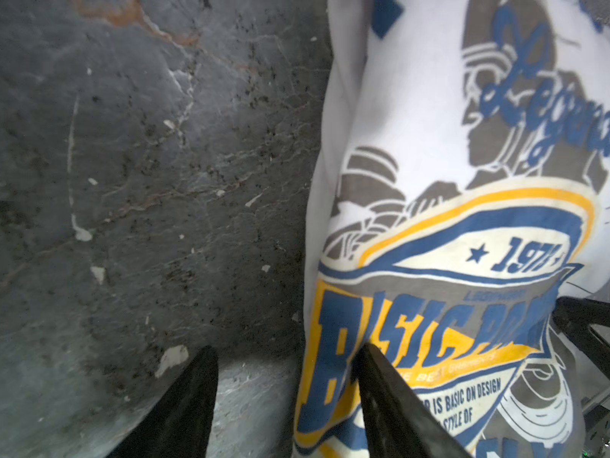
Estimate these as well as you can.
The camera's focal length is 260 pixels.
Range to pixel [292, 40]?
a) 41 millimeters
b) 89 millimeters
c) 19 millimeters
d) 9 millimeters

b) 89 millimeters

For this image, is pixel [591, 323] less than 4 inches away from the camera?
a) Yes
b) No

b) No

